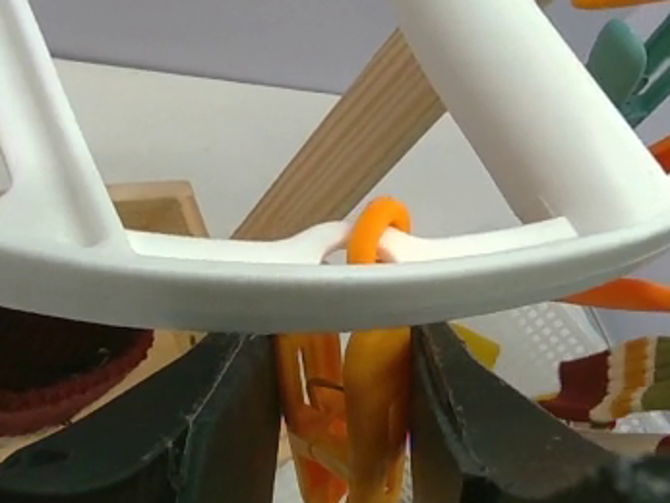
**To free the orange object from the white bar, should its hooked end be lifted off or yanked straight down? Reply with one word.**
Lifted

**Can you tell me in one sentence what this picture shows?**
A dark two-fingered gripper holds an orange plastic object hooked over a curved white plastic bar, with a wooden bar, striped knitted fabric and other items behind it.

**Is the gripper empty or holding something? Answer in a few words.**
Holding something orange

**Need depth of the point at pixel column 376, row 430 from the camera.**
Approximately 4.9 inches.

